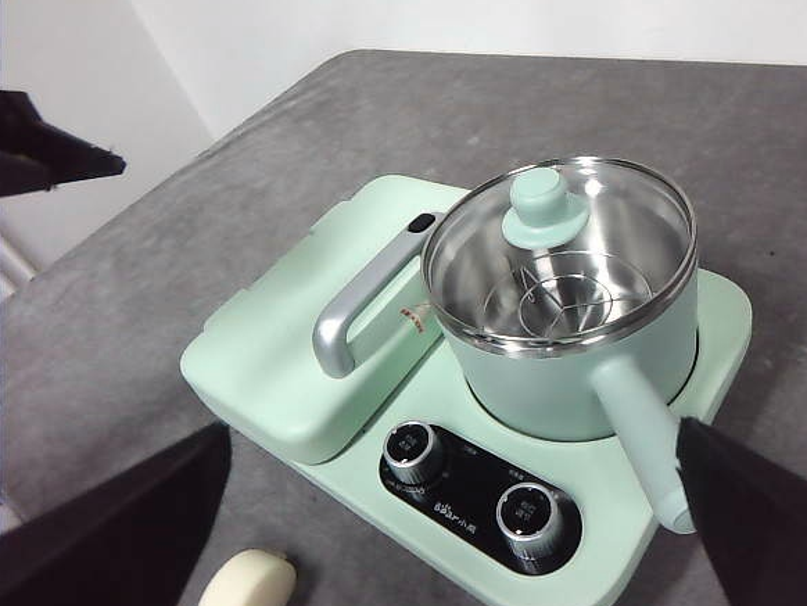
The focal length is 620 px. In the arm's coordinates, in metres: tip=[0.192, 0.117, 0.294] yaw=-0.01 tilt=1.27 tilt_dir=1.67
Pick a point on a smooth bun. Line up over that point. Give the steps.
Smooth bun: pixel (250, 591)
Spot straight below the gripper: below the picture
Gap right in the picture ≈ -0.200 m
Gap up in the picture ≈ 0.099 m
Picture right, in the arm's axes = (cos(yaw), sin(yaw)) = (cos(-0.01), sin(-0.01)) = (1.000, -0.010)
Picture up, in the arm's axes = (-sin(yaw), cos(yaw)) = (0.010, 1.000)
Move = gap right × picture right + gap up × picture up = -0.200 × (1.000, -0.010) + 0.099 × (0.010, 1.000) = (-0.199, 0.101) m
Target = tip + move = (0.192, 0.117) + (-0.199, 0.101) = (-0.007, 0.218) m
Distance to move = √((-0.199)² + 0.101²) = 0.223 m
Lined up before the move (within 0.02 m)? 0.223 ≥ 0.02, so no
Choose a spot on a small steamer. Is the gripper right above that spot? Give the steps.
Small steamer: pixel (560, 294)
Spot straight below the gripper: below the picture
Gap right in the picture ≈ 0.018 m
Gap up in the picture ≈ 0.218 m
Picture right, in the arm's axes = (cos(yaw), sin(yaw)) = (cos(-0.01), sin(-0.01)) = (1.000, -0.010)
Picture up, in the arm's axes = (-sin(yaw), cos(yaw)) = (0.010, 1.000)
Move = gap right × picture right + gap up × picture up = 0.018 × (1.000, -0.010) + 0.218 × (0.010, 1.000) = (0.020, 0.218) m
Target = tip + move = (0.192, 0.117) + (0.020, 0.218) = (0.212, 0.335) m
Distance to move = √(0.020² + 0.218²) = 0.219 m
Lined up (within 0.02 m)? 0.219 ≥ 0.02, so no
